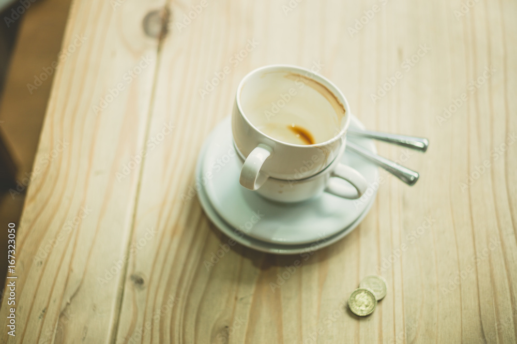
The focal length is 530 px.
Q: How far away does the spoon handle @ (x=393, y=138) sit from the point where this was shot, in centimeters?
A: It's about 46 centimeters away.
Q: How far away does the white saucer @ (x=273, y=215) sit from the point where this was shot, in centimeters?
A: It's about 44 centimeters away.
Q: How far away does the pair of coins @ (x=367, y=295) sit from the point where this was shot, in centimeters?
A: It's about 43 centimeters away.
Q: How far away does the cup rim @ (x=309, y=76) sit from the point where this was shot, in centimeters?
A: It's about 43 centimeters away.
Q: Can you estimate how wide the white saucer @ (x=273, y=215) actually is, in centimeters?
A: Around 14 centimeters across.
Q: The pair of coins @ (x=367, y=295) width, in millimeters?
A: Maybe 19 millimeters.
